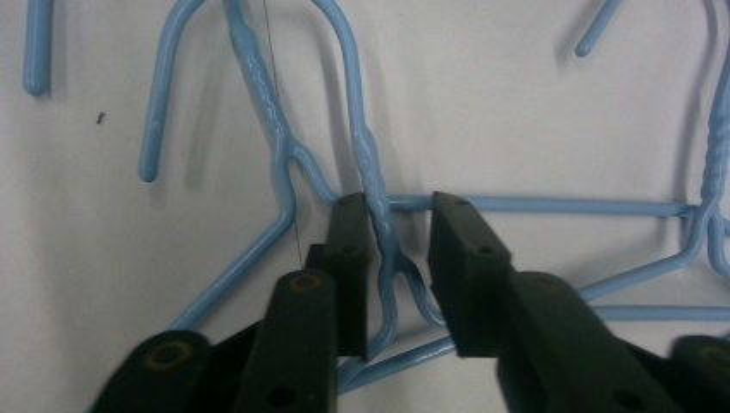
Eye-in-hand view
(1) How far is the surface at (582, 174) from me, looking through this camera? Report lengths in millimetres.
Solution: 123
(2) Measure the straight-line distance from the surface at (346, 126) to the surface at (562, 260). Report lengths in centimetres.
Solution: 8.3
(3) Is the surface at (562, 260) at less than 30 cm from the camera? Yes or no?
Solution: yes
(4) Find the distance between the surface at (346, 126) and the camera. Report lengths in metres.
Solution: 0.111
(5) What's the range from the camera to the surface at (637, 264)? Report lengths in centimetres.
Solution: 12.8
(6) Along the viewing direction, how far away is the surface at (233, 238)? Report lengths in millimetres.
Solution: 107
